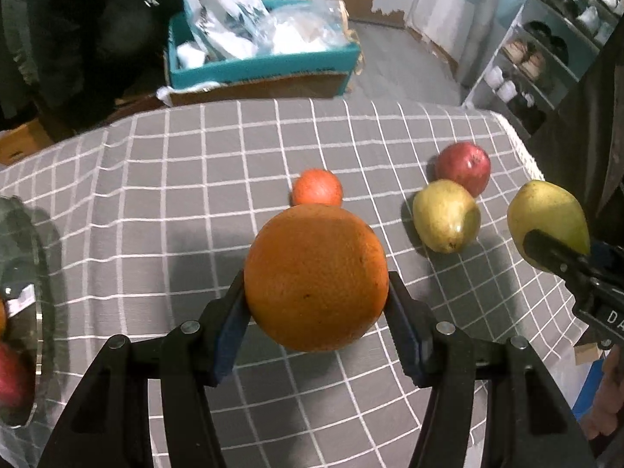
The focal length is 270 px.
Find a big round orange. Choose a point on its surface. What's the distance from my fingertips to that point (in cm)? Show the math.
Where the fingertips would meet: at (315, 275), depth: about 13.1 cm
Big round orange: at (316, 266), depth: about 8.5 cm
Ahead = object depth - fingertip depth = 8.5 - 13.1 = -4.6 cm
Right of the fingertips: about 0.0 cm
Down from the fingertips: about -1.5 cm
Distance = sqrt(ahead^2 + right^2 + down^2) = sqrt((-4.6)^2 + 0.0^2 + (-1.5)^2) = 4.8 cm
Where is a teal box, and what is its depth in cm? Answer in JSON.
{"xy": [340, 59], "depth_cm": 44.2}
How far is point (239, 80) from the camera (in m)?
0.396
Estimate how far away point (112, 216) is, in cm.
18.4
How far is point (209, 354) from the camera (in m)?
0.064
